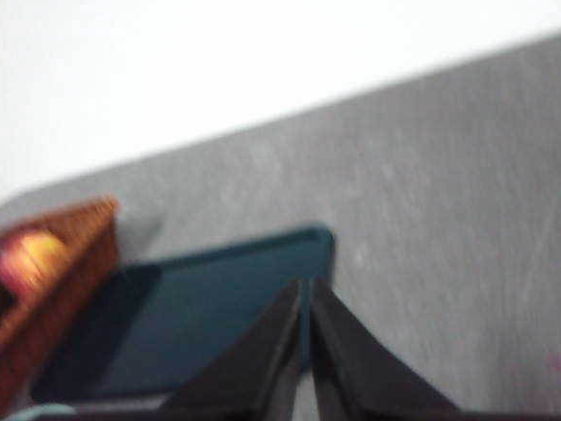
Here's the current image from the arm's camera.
Measured at the fingertips, my distance to the plate at (180, 326) is 28.9 centimetres.
